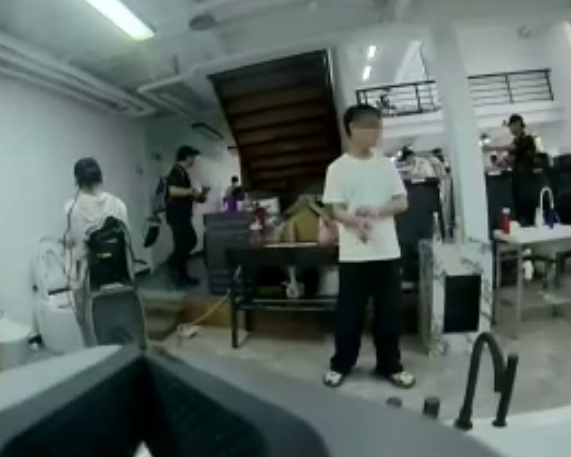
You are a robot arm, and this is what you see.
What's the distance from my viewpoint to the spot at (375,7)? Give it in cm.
Somewhere near 284.5 cm.
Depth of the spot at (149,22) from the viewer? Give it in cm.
It's about 197.6 cm away.
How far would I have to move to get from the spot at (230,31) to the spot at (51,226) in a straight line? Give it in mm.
Estimated: 2614 mm.
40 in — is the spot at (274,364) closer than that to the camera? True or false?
False.
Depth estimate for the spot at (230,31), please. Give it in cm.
Close to 289.5 cm.
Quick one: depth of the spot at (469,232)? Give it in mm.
The camera is 2962 mm from the spot at (469,232).
